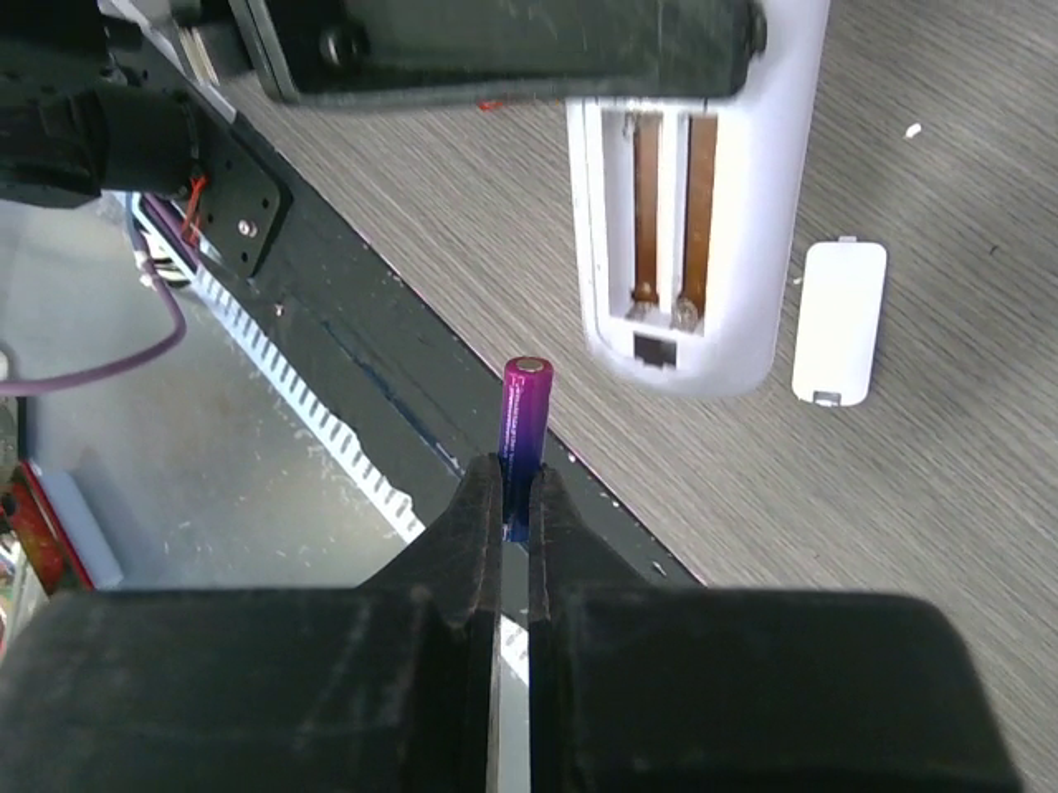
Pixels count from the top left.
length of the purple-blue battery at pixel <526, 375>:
1.6 in
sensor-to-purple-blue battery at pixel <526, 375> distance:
5.4 in
